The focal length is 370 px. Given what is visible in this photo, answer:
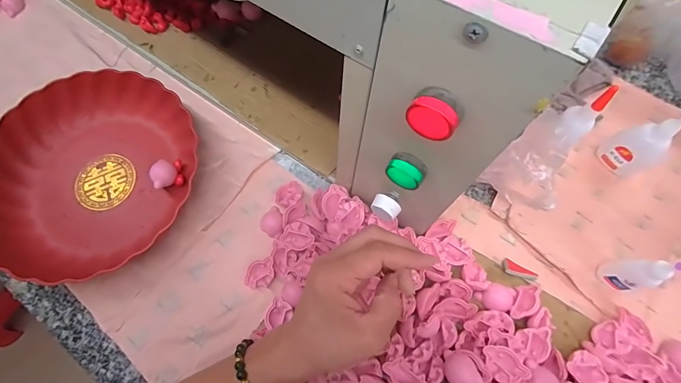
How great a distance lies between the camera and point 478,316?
35.8 cm

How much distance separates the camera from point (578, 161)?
454mm

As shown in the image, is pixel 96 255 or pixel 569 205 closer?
pixel 96 255

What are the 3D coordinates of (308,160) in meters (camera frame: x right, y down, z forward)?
(-0.039, -0.036, 0.424)

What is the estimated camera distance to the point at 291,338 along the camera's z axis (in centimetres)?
28.3

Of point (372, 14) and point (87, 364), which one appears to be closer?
point (372, 14)

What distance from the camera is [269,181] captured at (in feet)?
1.410

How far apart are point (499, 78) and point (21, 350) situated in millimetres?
1784

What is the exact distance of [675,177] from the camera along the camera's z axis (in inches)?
17.39

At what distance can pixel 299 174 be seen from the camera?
437 millimetres

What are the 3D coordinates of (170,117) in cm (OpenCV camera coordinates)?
(-20.8, -9.0, 43.0)

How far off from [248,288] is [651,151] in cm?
43.7

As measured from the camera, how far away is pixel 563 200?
1.435 feet

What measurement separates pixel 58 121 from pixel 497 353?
54.6 cm

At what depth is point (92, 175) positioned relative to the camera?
0.421m

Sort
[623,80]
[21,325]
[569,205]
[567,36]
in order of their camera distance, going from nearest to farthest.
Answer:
[567,36]
[569,205]
[623,80]
[21,325]

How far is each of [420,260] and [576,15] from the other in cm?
17.1

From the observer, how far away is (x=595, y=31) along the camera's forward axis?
153mm

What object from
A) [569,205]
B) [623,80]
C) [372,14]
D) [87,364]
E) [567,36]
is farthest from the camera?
[623,80]

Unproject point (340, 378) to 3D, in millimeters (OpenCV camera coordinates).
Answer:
(-2, 171, 341)

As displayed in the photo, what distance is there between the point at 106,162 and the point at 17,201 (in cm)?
10.0

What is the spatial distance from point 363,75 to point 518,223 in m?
0.281

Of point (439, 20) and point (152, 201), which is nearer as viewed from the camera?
point (439, 20)
